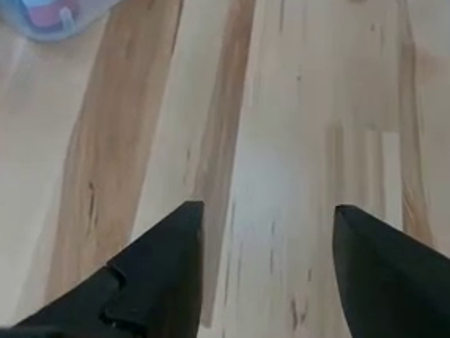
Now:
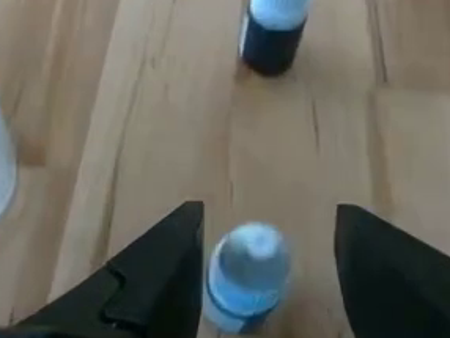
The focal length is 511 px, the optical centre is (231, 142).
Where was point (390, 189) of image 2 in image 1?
out of view
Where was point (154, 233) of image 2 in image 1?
on the gripper
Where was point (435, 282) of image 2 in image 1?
on the gripper
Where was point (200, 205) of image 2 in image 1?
on the gripper
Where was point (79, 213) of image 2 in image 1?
out of view
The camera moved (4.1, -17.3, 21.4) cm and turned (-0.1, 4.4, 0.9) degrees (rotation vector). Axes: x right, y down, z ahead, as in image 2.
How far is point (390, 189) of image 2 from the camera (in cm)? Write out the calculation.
Same point in image 1: out of view, so can't triangulate
Estimated depth ≈ 16.1 cm
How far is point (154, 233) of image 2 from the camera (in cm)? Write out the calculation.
Same point in image 1: it moves with the camera, so can't triangulate
Estimated depth ≈ 8.9 cm
